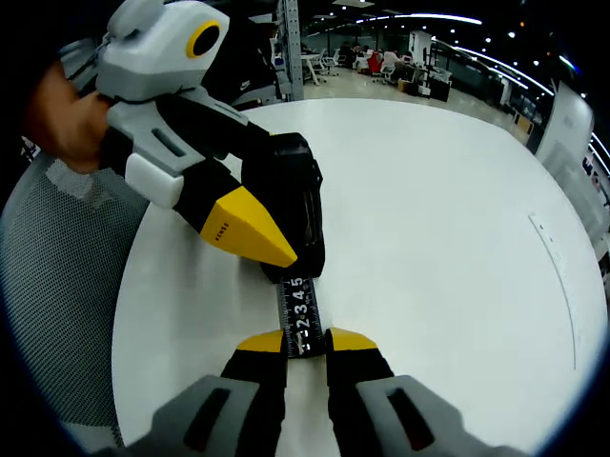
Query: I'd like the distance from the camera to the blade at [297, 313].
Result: Approximately 12.0 centimeters.
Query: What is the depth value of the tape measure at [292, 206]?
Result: Approximately 10.9 centimeters.
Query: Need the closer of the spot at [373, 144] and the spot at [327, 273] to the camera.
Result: The spot at [327, 273].
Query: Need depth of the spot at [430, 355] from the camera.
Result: Approximately 10.6 centimeters.
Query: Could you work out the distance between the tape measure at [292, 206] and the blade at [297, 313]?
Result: Approximately 6.6 centimeters.
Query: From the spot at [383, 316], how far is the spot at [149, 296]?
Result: Approximately 20.6 centimeters.
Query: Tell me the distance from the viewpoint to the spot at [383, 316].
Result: Approximately 12.9 centimeters.
